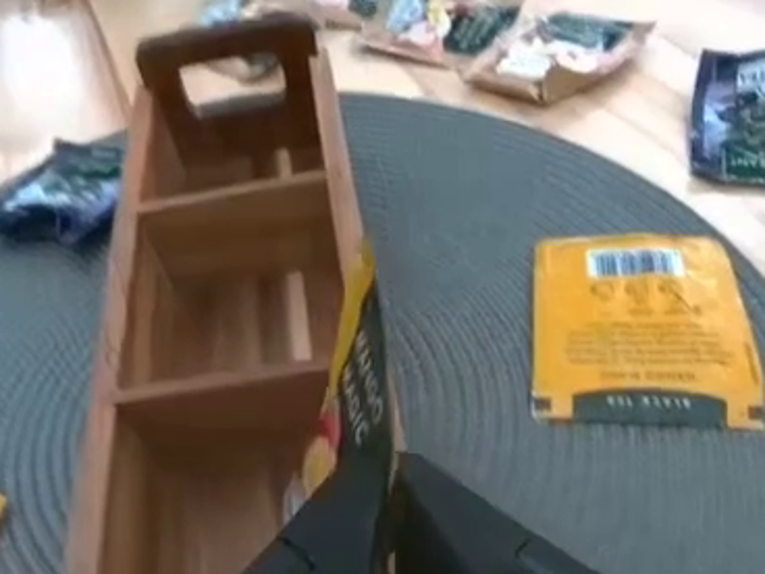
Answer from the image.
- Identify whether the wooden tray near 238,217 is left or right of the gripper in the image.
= left
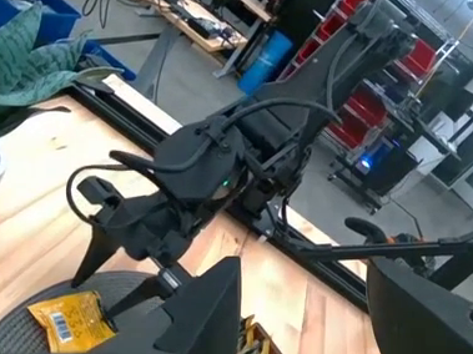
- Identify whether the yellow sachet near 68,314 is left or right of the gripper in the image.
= left
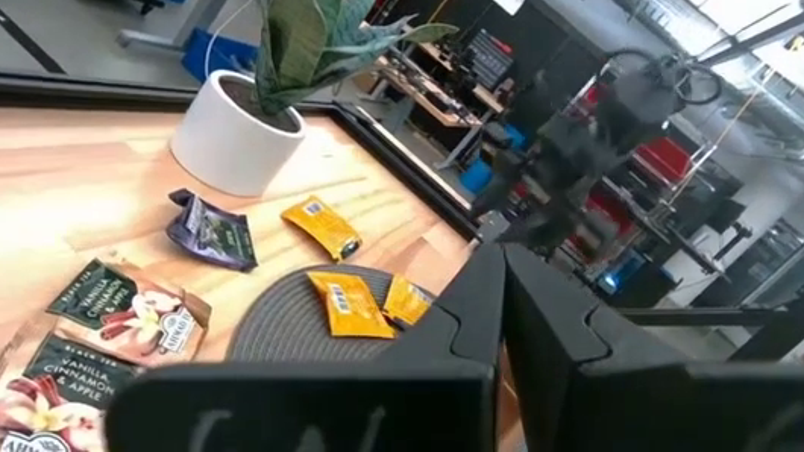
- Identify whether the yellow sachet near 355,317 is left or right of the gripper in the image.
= left
